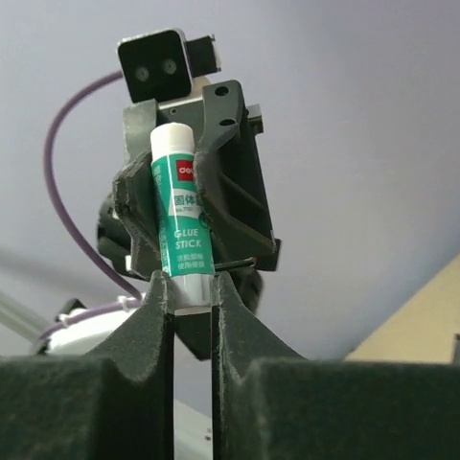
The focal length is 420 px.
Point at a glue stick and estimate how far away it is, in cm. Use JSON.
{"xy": [184, 237], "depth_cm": 14.9}
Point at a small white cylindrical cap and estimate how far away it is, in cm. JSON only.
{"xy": [172, 134], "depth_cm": 16.7}
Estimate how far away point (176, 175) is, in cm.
15.7
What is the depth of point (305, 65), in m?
0.620
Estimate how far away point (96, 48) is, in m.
0.646
